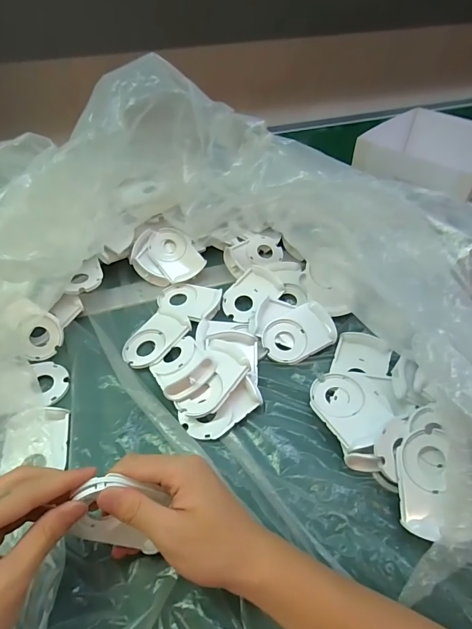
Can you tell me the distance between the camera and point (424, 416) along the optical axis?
333mm

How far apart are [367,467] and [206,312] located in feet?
0.794

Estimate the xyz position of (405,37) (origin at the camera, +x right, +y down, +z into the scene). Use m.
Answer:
(0.769, -1.257, 1.692)

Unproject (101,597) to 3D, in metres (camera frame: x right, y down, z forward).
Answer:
(-0.101, 0.212, 0.279)

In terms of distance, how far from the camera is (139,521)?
0.247 meters

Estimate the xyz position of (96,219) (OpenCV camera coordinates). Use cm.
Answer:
(-17.0, -11.5, 45.1)

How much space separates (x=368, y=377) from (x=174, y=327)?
0.732ft

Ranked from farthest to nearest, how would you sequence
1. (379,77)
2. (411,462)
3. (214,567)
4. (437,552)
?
(379,77), (411,462), (437,552), (214,567)

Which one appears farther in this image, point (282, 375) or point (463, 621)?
point (282, 375)

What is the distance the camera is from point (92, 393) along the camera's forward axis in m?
0.390

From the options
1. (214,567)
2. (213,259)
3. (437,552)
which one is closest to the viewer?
(214,567)

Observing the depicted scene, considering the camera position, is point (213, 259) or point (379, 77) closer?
point (213, 259)

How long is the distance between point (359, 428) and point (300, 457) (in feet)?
0.201

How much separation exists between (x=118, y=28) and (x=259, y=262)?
1.872 metres

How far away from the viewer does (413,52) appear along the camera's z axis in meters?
1.705

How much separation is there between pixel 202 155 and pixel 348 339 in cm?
28.9

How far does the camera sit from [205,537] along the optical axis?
0.802 feet

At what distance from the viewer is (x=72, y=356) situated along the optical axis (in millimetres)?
426

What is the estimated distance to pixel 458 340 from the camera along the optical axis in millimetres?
298

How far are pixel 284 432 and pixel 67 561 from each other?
8.16 inches

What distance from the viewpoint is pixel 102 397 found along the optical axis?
0.386 meters

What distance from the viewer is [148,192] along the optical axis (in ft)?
1.803

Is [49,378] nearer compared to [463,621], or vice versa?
[463,621]
